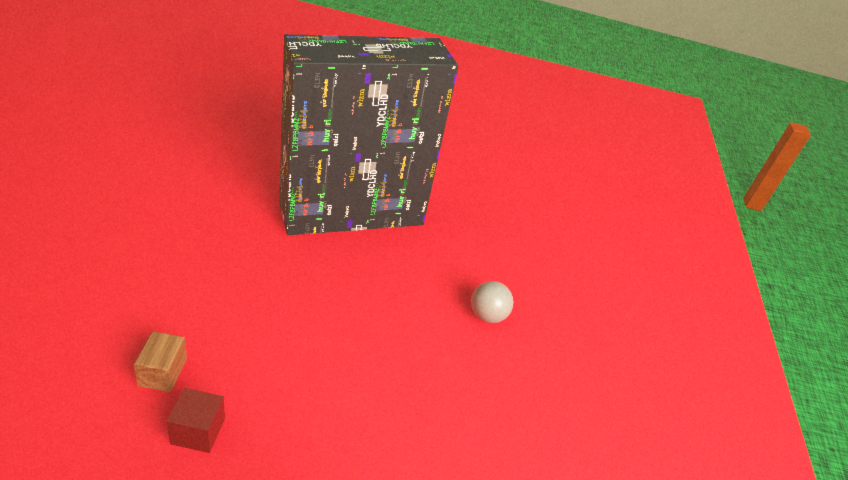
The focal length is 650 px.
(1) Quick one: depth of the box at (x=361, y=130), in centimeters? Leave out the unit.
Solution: 65.2
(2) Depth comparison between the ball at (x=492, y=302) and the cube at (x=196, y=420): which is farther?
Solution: ball
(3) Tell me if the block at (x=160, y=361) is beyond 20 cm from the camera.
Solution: yep
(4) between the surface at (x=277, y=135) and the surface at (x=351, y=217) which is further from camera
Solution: surface at (x=277, y=135)
